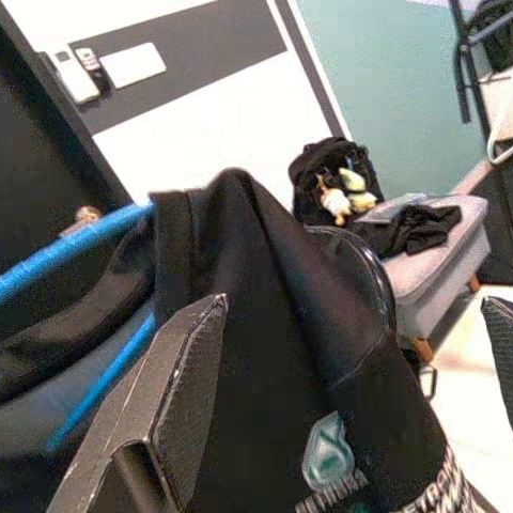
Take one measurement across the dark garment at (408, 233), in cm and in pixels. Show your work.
Actual size ≈ 12.3 cm
Endpoints: (401, 209), (415, 252)
Size in pixels = √((415 − 401)² + (252 − 209)²) = 45 px
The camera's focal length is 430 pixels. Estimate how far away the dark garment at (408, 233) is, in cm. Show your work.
Distance = focal length × actual size ÷ size in pixels = 430 × 12.3 ÷ 45 = 117.5 cm
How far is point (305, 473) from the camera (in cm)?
29.1
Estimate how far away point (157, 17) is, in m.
1.166
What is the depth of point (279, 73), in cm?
138.1
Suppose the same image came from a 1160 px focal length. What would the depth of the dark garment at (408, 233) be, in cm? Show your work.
Distance = focal length × actual size ÷ size in pixels = 1160 × 12.3 ÷ 45 = 317.1 cm
